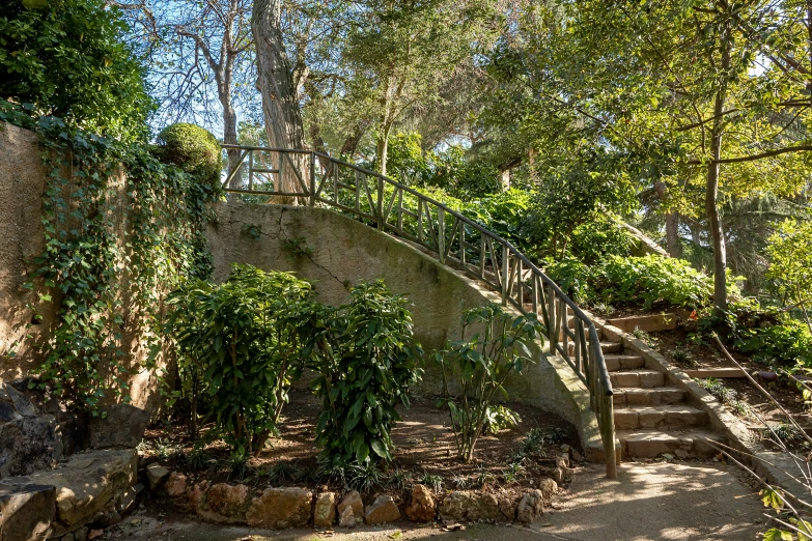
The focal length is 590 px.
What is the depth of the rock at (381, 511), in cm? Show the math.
Opposite edges: (365, 513), (400, 513)
True span ≈ 25.6 cm
Span in the image = 400 - 365 = 35 px
Distance = focal length · true span / span in the image = 590 · 25.6 / 35 = 431.5 cm
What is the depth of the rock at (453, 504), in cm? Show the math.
Opposite edges: (438, 506), (470, 506)
True span ≈ 22.9 cm
Span in the image = 470 - 438 = 32 px
Distance = focal length · true span / span in the image = 590 · 22.9 / 32 = 422.2 cm
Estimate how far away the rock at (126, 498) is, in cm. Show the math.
Opposite edges: (116, 509), (137, 492)
True span ≈ 20.4 cm
Span in the image = √((137 - 116)² + (509 - 492)²) = 27 px
Distance = focal length · true span / span in the image = 590 · 20.4 / 27 = 445.8 cm
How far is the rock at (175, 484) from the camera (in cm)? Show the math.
Opposite edges: (175, 471), (175, 497)
True span ≈ 19.7 cm
Span in the image = 497 - 471 = 26 px
Distance = focal length · true span / span in the image = 590 · 19.7 / 26 = 447.0 cm
